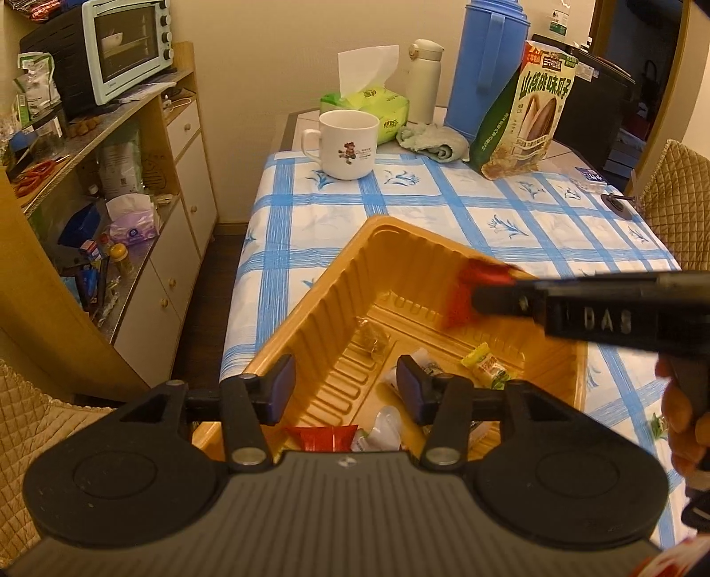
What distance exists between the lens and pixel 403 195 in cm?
43.8

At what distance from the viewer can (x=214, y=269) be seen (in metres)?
1.252

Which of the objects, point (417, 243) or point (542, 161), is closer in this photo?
point (417, 243)

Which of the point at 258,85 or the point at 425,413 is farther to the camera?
the point at 258,85

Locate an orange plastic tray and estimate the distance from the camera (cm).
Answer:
[320,306], 22.5 cm

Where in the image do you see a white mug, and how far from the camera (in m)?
(349, 144), 0.402 m

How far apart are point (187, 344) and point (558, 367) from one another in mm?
1076

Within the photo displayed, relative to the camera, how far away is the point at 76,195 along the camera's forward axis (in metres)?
0.783

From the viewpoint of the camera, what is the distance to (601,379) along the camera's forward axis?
25.4cm

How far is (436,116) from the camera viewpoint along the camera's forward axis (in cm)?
70.3

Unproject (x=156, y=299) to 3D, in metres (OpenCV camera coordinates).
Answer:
(-0.522, 0.051, 0.806)

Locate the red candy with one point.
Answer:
(464,295)

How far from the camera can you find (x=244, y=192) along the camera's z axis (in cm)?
131.1

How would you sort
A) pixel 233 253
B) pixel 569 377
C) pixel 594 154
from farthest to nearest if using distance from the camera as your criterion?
pixel 233 253
pixel 594 154
pixel 569 377

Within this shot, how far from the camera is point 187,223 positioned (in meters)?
1.037

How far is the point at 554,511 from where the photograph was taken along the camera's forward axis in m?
0.038

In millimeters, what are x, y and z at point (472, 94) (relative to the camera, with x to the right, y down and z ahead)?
(234, -345, 511)

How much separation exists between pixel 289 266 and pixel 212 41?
1026mm

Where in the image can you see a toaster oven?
(113, 49)

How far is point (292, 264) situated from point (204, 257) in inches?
43.97

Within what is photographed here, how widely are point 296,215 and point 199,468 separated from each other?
0.359 m
